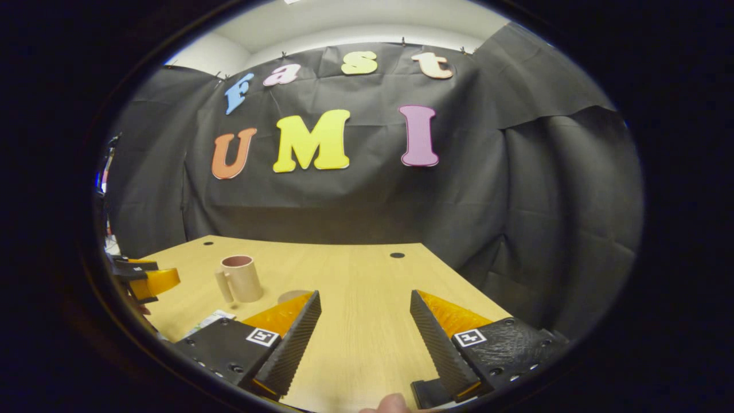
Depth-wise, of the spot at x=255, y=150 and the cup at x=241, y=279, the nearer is the cup at x=241, y=279.
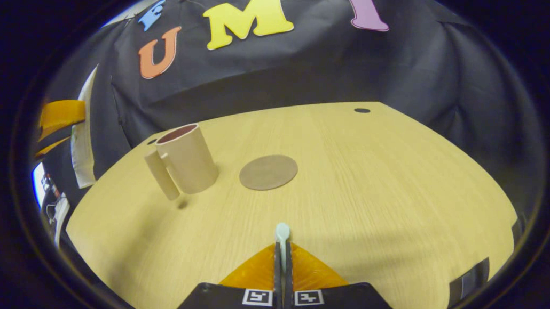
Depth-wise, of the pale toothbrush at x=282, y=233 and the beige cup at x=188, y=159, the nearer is the pale toothbrush.
